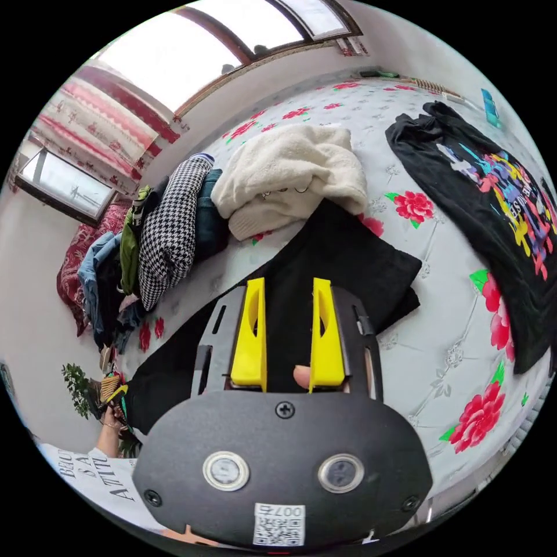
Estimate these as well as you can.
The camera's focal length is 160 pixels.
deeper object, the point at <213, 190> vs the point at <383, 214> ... the point at <213, 190>
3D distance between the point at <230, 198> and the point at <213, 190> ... 7.0 cm
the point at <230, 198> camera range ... 32.5 cm
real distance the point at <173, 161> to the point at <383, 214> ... 169.9 cm
